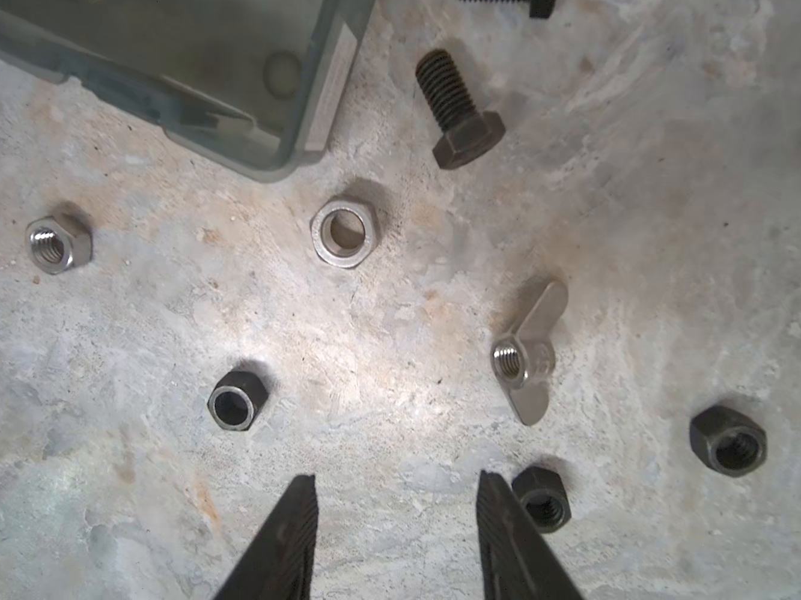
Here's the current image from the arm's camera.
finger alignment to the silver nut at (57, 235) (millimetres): left: 136 and up: 24
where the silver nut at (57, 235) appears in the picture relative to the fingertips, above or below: above
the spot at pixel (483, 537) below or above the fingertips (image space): below
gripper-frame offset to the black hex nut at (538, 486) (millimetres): right: 59, down: 59 and forward: 46
